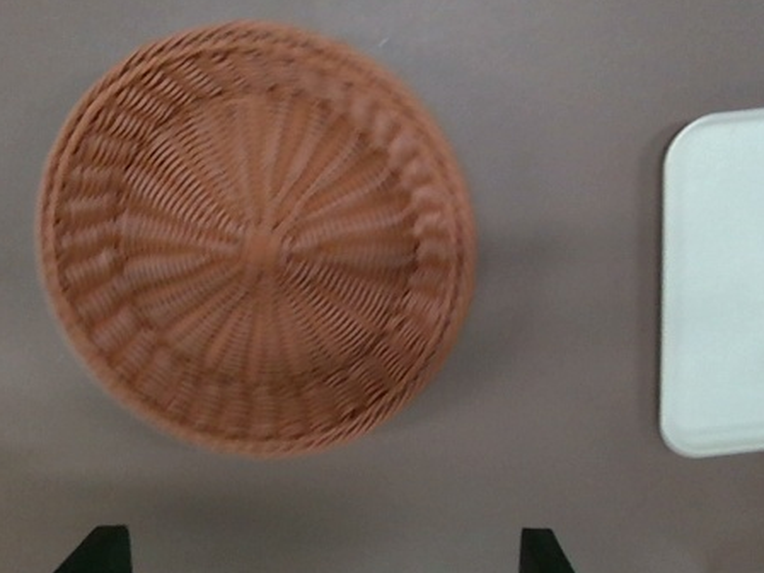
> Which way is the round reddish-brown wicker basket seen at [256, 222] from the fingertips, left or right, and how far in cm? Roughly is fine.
left 7
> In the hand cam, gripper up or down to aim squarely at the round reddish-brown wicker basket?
up
